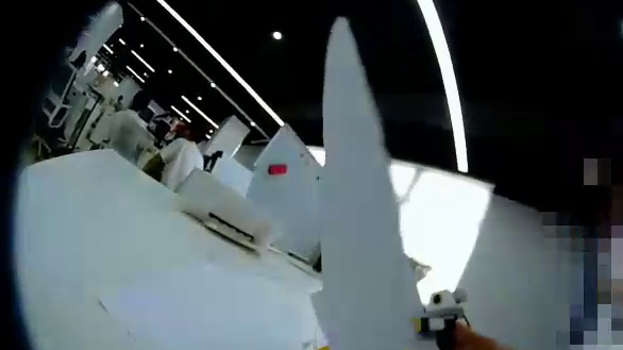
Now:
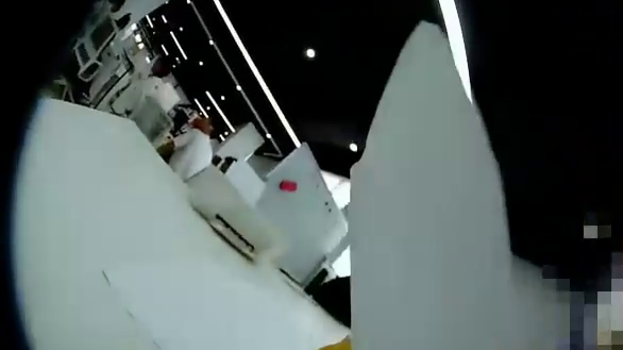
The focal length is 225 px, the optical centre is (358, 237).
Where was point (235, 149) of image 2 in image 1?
[222, 145]
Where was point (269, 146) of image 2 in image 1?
[255, 133]
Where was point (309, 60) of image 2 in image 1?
[278, 43]
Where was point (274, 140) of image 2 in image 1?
[260, 127]
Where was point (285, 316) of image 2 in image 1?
[289, 299]
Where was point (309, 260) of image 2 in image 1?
[312, 236]
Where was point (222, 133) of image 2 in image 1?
[207, 132]
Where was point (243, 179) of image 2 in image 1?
[231, 173]
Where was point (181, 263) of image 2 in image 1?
[175, 271]
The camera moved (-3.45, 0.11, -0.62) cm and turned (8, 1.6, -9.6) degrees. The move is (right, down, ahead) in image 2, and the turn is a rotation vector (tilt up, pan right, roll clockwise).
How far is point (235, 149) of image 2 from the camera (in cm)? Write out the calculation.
In image 1: (222, 145)
Lens distortion: too large to triangulate
Depth ≈ 449.5 cm
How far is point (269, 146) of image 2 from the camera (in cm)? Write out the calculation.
In image 1: (255, 133)
Lens distortion: too large to triangulate
Depth ≈ 507.8 cm
